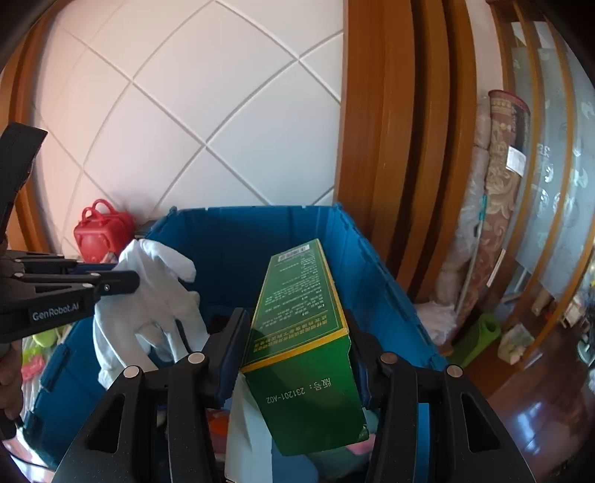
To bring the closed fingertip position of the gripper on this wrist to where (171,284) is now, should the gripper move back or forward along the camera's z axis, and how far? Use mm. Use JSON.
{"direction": "forward", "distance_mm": 40}

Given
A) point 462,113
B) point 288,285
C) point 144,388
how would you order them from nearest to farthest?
point 144,388, point 288,285, point 462,113

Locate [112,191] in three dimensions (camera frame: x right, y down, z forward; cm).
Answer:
(-71.6, -24.3, 67.4)

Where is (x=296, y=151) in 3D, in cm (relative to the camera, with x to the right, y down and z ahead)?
(1.1, -32.9, 69.1)

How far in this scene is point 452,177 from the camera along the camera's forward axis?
600mm

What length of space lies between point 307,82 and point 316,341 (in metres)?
0.75

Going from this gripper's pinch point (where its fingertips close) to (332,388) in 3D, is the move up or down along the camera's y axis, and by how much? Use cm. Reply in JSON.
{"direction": "down", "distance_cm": 1.8}

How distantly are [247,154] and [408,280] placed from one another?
736 mm

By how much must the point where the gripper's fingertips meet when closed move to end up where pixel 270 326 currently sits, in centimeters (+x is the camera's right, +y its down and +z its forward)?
(-1.2, 0.0, -1.9)

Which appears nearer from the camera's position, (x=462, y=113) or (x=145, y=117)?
(x=462, y=113)

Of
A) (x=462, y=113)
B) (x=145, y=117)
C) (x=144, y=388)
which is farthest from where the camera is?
(x=145, y=117)

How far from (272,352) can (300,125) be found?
715 mm

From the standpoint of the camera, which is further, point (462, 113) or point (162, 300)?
point (462, 113)

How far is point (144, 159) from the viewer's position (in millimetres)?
639

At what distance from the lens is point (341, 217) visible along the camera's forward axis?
454 mm

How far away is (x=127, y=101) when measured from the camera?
51.5cm

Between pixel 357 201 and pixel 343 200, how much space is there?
0.149 ft

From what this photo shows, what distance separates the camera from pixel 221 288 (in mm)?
597

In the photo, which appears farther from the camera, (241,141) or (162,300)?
(241,141)

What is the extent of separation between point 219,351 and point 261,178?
2.335ft

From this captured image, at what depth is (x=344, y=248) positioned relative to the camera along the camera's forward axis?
1.376 ft

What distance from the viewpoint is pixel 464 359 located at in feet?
2.60

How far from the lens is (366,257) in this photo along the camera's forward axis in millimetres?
329

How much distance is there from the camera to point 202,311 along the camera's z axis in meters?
0.59

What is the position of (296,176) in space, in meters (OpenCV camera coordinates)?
(0.013, -0.254, 0.733)

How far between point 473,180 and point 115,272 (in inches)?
38.40

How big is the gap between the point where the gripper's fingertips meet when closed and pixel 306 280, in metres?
0.02
